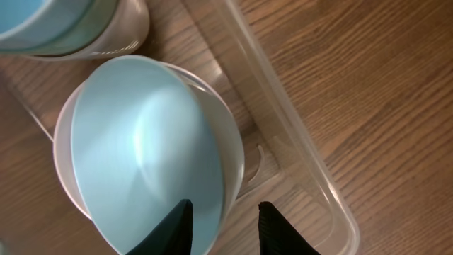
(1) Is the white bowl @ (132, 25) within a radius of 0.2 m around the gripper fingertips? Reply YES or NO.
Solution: YES
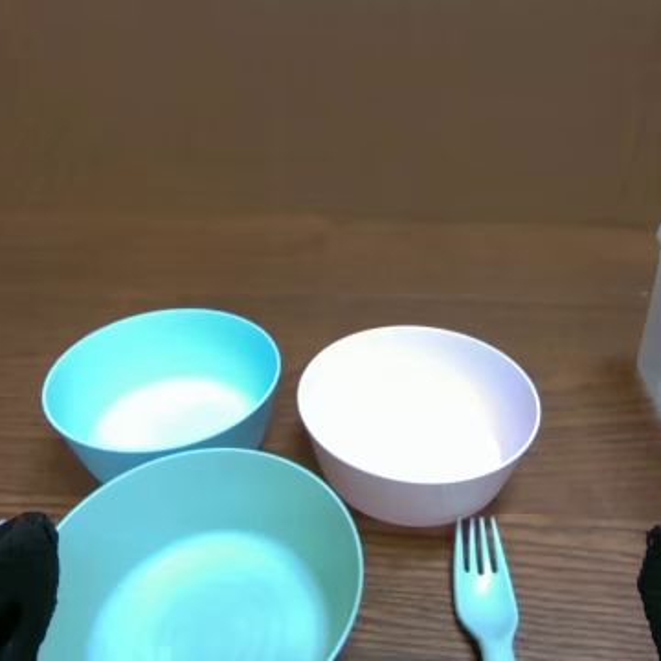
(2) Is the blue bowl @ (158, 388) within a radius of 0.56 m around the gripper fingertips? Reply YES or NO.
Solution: YES
